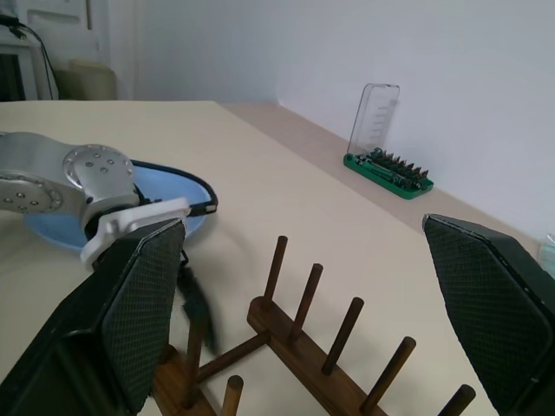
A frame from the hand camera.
The camera is separated from the point at (410, 220) by 53 cm.
Of the point at (252, 234) and the point at (159, 331), the one sitting further away is the point at (252, 234).
Depth-wise, of the point at (308, 171) and the point at (170, 241), the nearer is the point at (170, 241).
The straight-line distance between the point at (104, 284) and the point at (195, 324) is 15 cm.
In this image, the depth of the point at (195, 324) is roughly 21 cm.
Measured from the camera, the point at (104, 284) is 6 cm away.
